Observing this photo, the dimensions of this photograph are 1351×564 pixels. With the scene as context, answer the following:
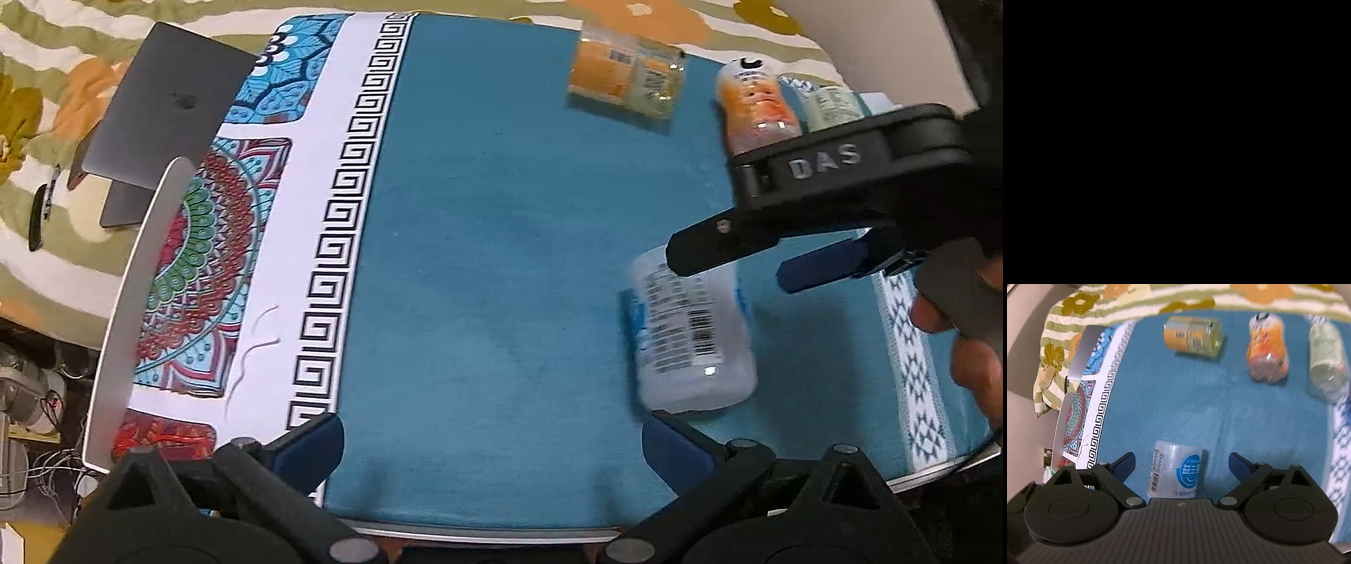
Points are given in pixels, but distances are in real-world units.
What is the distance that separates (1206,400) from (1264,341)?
119 mm

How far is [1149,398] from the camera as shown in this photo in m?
0.271

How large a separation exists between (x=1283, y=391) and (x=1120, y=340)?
363mm

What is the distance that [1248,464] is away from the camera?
10.0cm

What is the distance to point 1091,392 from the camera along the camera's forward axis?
1.099ft

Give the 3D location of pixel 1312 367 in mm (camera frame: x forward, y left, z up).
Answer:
(156, -179, 66)

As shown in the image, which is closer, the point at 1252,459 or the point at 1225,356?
the point at 1252,459

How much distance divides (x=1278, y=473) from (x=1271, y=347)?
15.5 cm

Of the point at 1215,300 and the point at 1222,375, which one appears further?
the point at 1215,300

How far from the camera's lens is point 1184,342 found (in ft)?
0.726

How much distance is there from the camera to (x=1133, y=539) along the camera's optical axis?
0.119ft

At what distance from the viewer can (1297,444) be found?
0.575 feet

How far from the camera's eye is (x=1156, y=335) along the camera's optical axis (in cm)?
30.5

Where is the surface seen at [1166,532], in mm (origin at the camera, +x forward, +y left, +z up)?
(40, 5, -36)

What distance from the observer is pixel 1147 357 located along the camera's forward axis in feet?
0.972

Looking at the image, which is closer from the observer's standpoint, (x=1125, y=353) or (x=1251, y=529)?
(x=1251, y=529)

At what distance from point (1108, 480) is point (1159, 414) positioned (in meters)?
0.191

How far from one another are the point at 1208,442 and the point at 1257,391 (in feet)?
0.334

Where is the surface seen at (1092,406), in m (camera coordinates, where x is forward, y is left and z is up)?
(0.321, 0.197, 0.021)

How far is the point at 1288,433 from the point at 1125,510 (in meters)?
0.215

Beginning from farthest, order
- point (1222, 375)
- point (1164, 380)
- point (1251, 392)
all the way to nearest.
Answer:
point (1164, 380) → point (1222, 375) → point (1251, 392)

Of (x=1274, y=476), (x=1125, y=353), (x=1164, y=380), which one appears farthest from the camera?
(x=1125, y=353)

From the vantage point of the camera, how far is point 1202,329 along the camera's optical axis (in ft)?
0.653
